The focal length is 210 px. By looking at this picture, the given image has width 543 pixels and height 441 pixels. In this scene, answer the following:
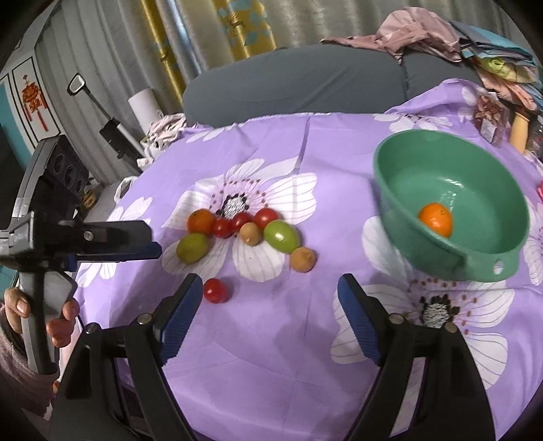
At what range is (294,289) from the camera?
19.9 centimetres

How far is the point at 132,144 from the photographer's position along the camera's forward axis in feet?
3.679

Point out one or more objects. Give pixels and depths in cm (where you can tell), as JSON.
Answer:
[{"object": "purple tablecloth", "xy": [271, 339], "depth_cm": 16.5}, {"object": "green bowl", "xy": [451, 190]}]

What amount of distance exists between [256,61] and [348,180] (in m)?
0.561

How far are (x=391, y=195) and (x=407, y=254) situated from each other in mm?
62

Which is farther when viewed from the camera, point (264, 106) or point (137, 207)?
point (264, 106)

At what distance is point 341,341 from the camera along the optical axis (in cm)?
14.1

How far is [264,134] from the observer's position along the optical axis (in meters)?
0.465

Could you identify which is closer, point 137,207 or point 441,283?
point 441,283

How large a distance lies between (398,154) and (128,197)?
0.597 metres

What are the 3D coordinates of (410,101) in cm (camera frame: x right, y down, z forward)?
(37.3, -32.6, 40.0)

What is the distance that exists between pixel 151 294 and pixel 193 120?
67.1cm

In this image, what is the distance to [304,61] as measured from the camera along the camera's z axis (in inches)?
18.33

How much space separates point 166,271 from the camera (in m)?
0.243

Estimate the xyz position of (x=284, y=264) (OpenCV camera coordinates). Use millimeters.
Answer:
(13, 46, 227)

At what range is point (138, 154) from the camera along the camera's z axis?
118.4cm

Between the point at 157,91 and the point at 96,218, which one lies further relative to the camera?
the point at 96,218

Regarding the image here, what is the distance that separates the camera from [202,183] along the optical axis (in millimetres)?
335
